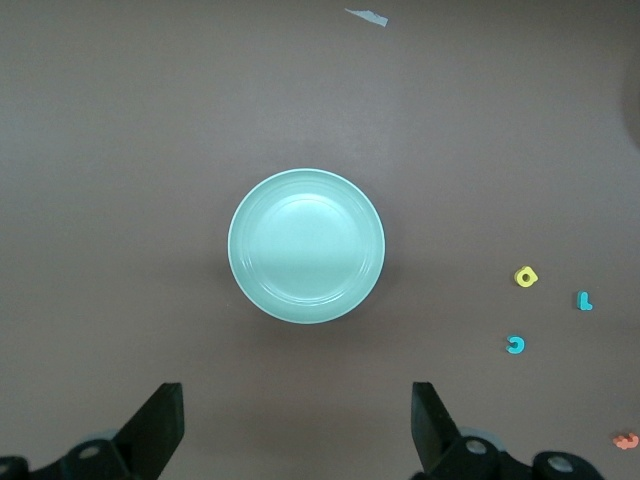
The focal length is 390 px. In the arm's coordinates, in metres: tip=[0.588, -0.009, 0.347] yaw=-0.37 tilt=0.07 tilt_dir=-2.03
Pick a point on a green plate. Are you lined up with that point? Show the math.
Green plate: at (307, 234)
Where the gripper would land: (316, 250)
Error right in the image ≈ -0.011 m
Error up in the image ≈ 0.021 m
Image right, in the arm's axes = (cos(yaw), sin(yaw)) = (cos(-0.37), sin(-0.37)) = (0.932, -0.362)
Image up, in the arm's axes = (-sin(yaw), cos(yaw)) = (0.362, 0.932)
Move = error right × image right + error up × image up = -0.011 × (0.932, -0.362) + 0.021 × (0.362, 0.932) = (-0.003, 0.024) m
New position = tip + move = (0.588, -0.009) + (-0.003, 0.024) = (0.585, 0.015) m
Length of the move = √((-0.003)² + 0.024²) = 0.024 m
Lined up (within 0.02 m)? 0.024 ≥ 0.02, so no
